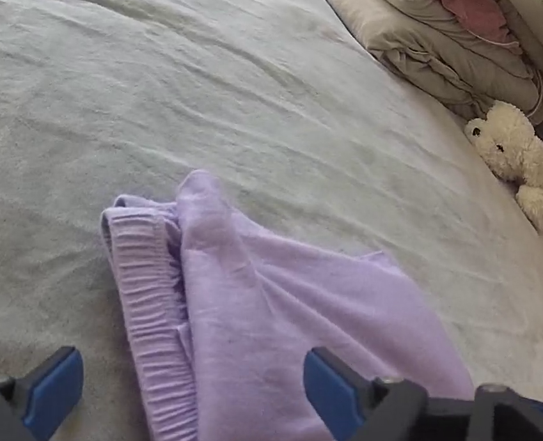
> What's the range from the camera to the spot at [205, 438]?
It's about 135 mm away.
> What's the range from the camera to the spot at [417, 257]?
It's about 373 mm away.
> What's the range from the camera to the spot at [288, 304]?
It's about 179 mm away.
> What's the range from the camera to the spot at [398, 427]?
It's about 81 mm away.
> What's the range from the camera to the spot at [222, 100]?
It's about 338 mm away.
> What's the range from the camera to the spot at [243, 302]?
It's about 167 mm away.
